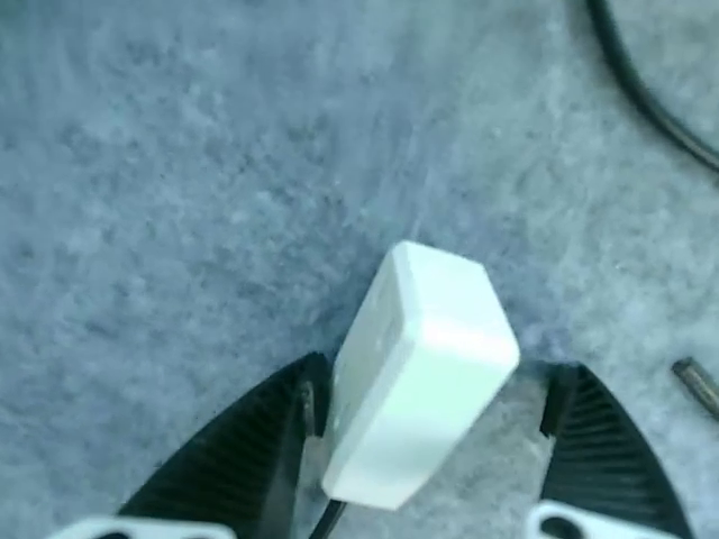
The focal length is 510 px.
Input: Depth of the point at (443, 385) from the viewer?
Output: I'd say 8.5 centimetres.
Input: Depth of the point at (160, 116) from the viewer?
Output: I'd say 10.1 centimetres.
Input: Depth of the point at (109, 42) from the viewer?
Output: I'd say 9.7 centimetres.
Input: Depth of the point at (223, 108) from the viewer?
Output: I'd say 10.0 centimetres.
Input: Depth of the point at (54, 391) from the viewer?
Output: I'd say 11.9 centimetres.
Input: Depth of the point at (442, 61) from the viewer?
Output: I'd say 9.7 centimetres.
